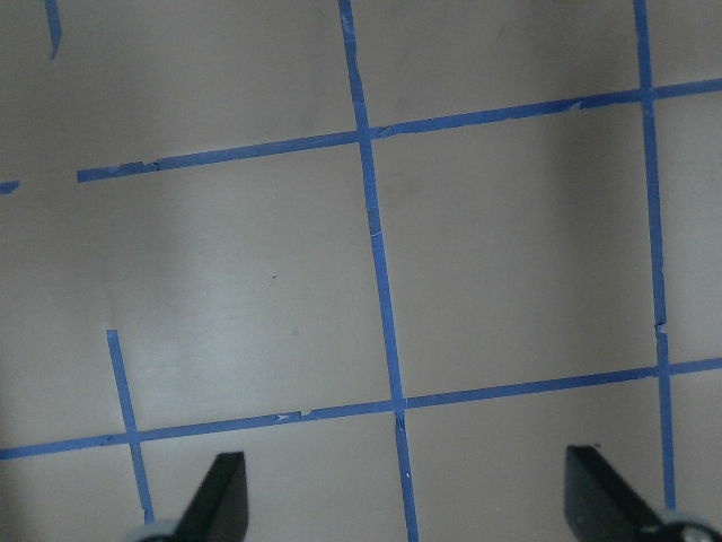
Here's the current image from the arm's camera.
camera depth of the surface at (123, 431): 48.7 centimetres
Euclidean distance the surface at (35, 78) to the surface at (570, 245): 47.5 centimetres
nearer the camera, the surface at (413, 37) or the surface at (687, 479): the surface at (413, 37)
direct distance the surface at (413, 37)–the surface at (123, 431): 43.4 centimetres
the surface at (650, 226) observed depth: 45.3 centimetres
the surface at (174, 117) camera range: 44.0 centimetres
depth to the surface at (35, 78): 43.5 centimetres
